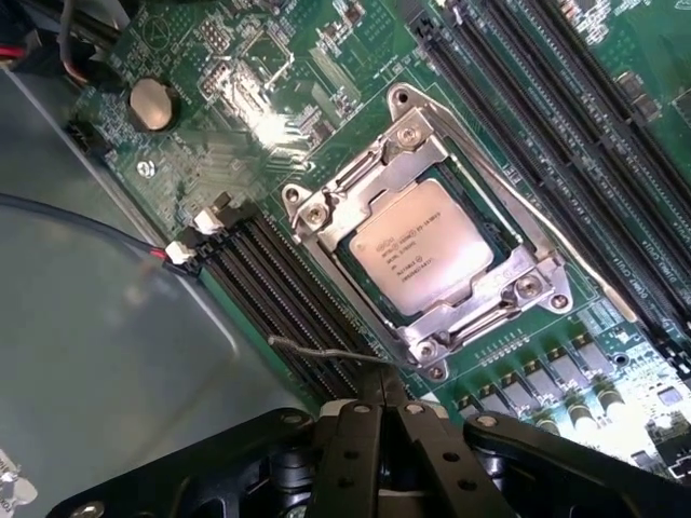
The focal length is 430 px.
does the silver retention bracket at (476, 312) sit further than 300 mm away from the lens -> nope
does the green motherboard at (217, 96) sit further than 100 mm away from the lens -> yep
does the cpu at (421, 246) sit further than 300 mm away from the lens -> nope
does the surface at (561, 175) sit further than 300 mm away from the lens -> nope
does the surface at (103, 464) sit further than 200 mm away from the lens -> nope
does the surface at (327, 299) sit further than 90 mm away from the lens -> yep
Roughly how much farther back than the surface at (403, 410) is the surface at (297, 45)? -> 46 mm
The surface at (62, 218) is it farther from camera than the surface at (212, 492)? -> yep
